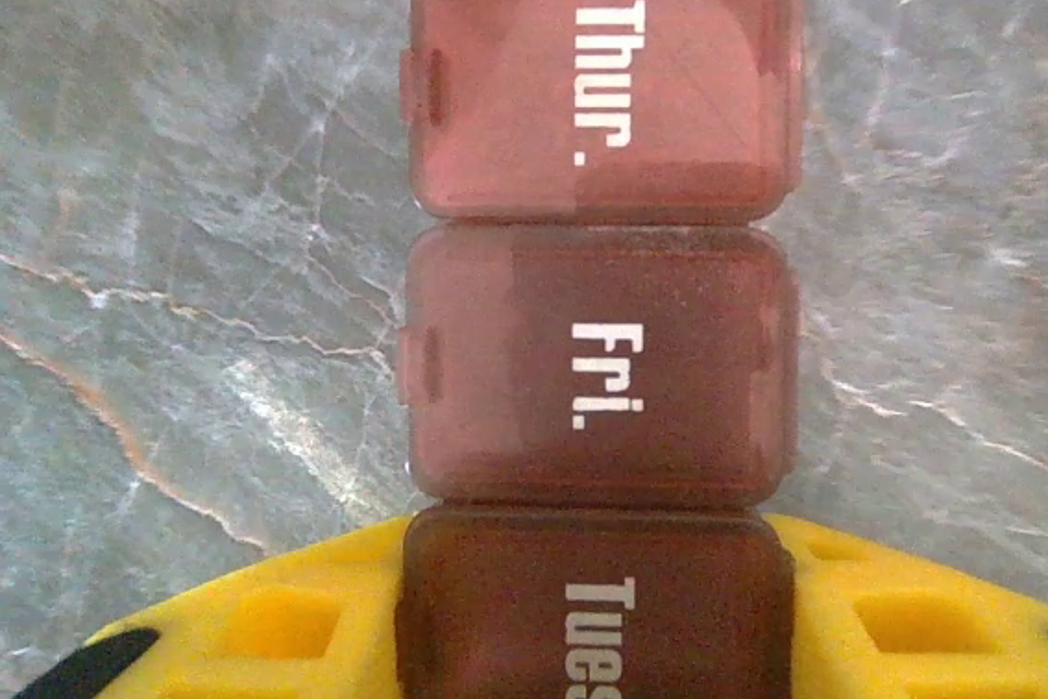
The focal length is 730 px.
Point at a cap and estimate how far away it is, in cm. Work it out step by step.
Position in the image: (614, 82)
Endpoints: (402, 82), (801, 82)
Apparent size = 801 − 402 = 399 px
Physical size ≈ 4.0 cm
Distance from the camera = focal length × physical size ÷ apparent size = 730 × 4.0 ÷ 399 = 7.3 cm
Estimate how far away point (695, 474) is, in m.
0.07
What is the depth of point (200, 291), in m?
0.12
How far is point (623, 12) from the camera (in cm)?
7.1
